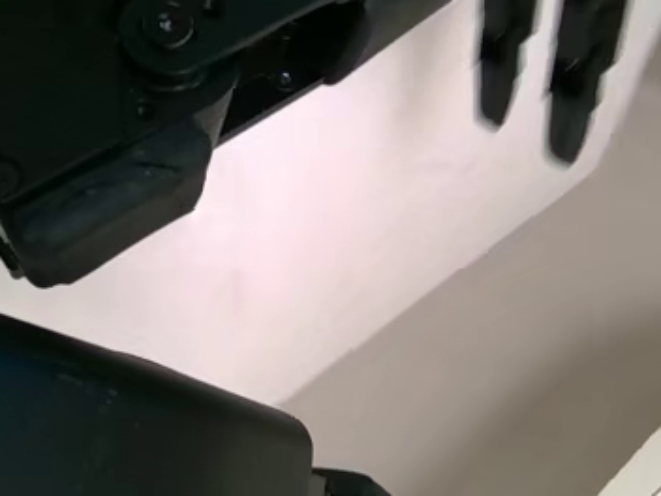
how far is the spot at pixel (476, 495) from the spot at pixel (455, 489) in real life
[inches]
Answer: 1.1 in
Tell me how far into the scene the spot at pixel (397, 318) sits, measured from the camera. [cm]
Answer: 85.7 cm
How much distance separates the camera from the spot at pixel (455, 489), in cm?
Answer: 100.5 cm
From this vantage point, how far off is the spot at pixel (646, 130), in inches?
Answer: 51.7 in
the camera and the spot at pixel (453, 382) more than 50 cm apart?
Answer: yes
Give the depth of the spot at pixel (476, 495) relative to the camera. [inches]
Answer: 39.7 in
